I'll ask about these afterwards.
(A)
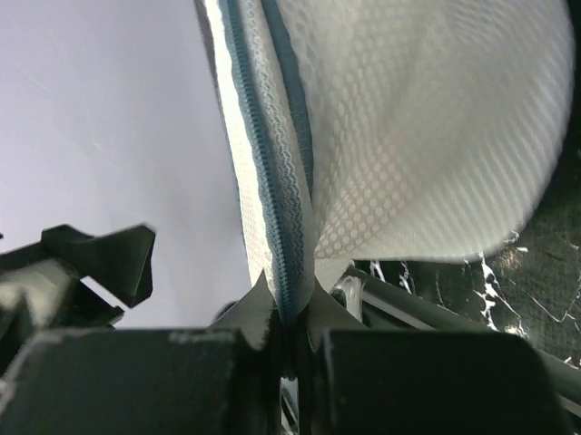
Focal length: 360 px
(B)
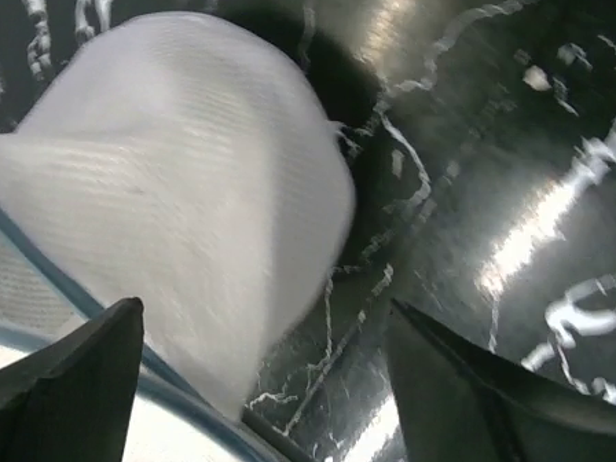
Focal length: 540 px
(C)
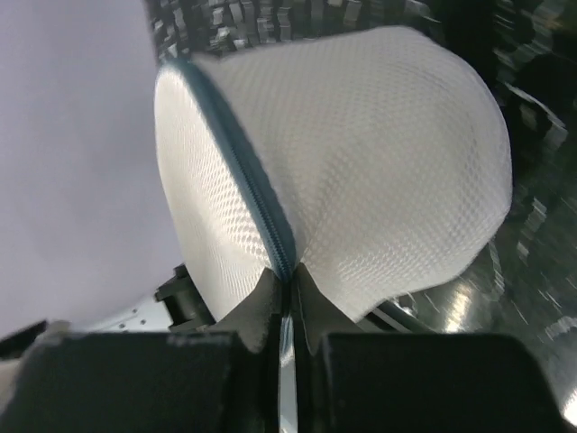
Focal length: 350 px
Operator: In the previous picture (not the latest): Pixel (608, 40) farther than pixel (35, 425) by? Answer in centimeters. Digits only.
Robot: 11.8
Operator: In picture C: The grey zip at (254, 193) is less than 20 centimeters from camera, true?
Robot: Yes.
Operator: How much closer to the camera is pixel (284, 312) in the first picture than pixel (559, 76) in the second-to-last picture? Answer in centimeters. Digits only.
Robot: 11.7
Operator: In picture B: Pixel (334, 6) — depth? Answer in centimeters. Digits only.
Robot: 23.6
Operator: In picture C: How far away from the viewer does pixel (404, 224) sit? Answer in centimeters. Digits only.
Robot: 16.3
